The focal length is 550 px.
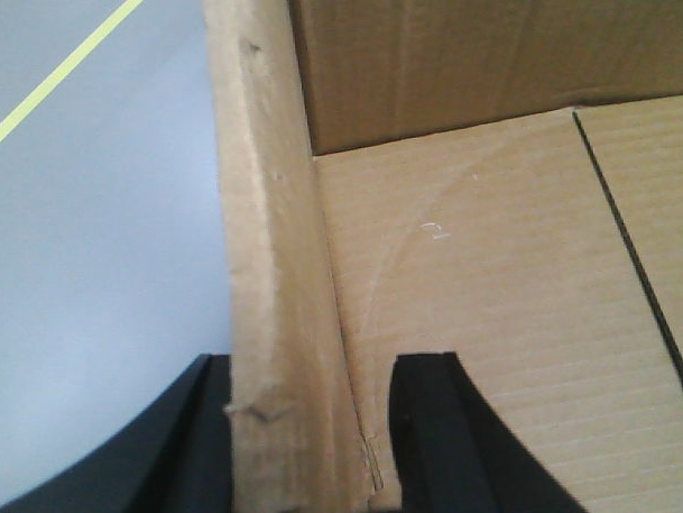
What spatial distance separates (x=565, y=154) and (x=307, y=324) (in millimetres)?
249

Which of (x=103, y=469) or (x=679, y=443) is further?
(x=679, y=443)

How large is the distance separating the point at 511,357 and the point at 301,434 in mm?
207

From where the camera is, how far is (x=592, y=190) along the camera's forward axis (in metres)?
0.31

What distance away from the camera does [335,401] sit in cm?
15.2

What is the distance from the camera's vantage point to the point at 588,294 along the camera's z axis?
28.4cm

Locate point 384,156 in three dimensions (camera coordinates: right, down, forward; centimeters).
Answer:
(2.3, -5.4, 29.6)

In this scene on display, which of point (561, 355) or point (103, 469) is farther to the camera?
point (561, 355)

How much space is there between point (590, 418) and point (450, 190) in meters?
0.12

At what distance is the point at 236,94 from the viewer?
9.3 centimetres

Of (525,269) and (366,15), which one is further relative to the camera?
(525,269)

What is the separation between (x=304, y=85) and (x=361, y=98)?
29 mm

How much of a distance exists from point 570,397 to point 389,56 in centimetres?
17.2

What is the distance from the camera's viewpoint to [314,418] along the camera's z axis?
0.09m

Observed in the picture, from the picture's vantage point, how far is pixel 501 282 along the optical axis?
0.925 ft

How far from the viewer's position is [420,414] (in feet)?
0.28

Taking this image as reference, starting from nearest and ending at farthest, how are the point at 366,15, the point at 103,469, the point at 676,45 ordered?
1. the point at 103,469
2. the point at 366,15
3. the point at 676,45

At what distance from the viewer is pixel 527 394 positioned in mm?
259

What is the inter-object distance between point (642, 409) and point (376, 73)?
0.19 m

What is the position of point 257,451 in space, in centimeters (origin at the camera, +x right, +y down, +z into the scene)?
(-1.1, 2.5, 7.2)

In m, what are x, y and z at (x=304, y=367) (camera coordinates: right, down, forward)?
(-0.006, 0.017, 0.086)

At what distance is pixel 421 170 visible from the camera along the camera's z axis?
0.29 metres

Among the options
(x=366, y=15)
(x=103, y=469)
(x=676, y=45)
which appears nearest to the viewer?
(x=103, y=469)
